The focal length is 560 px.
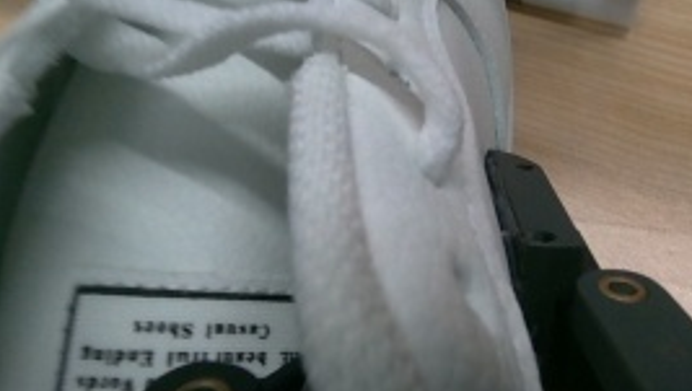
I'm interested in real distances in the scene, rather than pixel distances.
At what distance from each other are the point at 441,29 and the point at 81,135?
0.219 feet

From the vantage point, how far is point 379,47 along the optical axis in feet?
0.291

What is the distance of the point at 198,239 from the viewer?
9.4cm

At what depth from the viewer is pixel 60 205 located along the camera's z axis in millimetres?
98

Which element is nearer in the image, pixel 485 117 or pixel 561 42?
pixel 485 117

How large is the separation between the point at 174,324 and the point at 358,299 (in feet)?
0.136

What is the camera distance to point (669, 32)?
0.164 metres

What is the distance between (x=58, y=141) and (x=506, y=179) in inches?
2.99

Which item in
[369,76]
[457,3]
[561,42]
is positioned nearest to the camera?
[369,76]

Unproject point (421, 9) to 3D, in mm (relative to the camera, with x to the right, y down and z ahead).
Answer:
(14, -35, 103)

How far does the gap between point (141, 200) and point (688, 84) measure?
0.500 feet

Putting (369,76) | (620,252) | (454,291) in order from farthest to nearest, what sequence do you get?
(620,252) > (369,76) > (454,291)

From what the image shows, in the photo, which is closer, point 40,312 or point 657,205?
point 40,312

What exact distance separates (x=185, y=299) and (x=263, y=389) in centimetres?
3.0

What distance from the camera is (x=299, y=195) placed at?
0.069 m

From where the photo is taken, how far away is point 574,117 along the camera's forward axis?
160 millimetres

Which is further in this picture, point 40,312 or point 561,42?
point 561,42

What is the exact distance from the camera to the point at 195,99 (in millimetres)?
98

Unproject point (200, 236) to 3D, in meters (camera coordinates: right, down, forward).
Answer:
(-0.023, 0.006, 0.094)

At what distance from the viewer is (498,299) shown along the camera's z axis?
7.0cm

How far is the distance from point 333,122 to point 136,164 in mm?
40

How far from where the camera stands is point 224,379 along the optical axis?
67mm

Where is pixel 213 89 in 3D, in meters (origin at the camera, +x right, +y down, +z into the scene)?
(-0.022, -0.018, 0.098)
